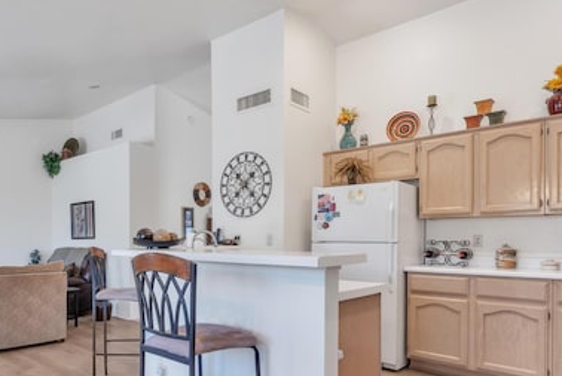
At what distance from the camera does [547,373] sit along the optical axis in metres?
3.38

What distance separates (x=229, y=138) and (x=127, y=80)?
220cm

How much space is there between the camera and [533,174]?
3773mm

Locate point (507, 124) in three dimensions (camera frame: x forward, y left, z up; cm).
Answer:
(388, -176, 48)

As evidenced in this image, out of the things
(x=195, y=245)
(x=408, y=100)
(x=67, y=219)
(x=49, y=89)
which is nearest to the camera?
(x=195, y=245)

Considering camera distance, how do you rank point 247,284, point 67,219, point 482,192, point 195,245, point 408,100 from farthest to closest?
1. point 67,219
2. point 408,100
3. point 482,192
4. point 195,245
5. point 247,284

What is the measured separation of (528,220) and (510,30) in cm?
165

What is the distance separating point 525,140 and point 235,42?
273 cm

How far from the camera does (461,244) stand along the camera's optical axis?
167 inches

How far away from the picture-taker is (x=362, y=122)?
491 centimetres

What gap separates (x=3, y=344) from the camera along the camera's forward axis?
3.89 m

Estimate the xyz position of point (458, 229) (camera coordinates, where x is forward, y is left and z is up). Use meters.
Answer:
(4.28, -1.58, -0.41)

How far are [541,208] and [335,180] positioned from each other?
5.60 feet

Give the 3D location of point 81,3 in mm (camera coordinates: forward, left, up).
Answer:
(3566, 1696, 1547)

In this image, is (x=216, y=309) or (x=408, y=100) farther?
(x=408, y=100)

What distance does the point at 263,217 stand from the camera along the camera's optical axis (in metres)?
4.25

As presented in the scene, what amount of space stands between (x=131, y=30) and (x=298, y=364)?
3.65 m

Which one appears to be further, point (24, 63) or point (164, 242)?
point (24, 63)

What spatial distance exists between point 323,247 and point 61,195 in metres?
5.22

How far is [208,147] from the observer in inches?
273

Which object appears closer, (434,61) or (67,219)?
(434,61)

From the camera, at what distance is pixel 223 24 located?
14.5 ft

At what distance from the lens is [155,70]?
5.48m
